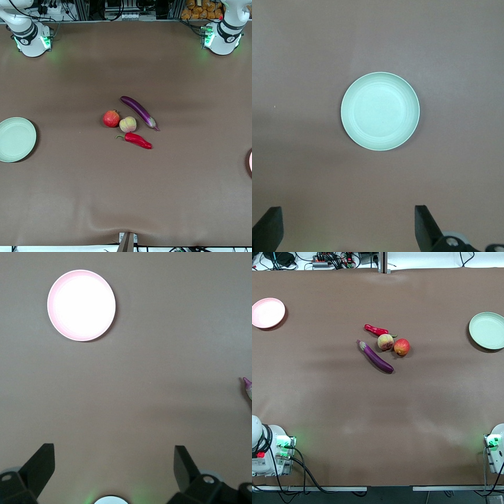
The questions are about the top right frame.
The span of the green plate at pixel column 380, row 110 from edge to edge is 0.226 metres.
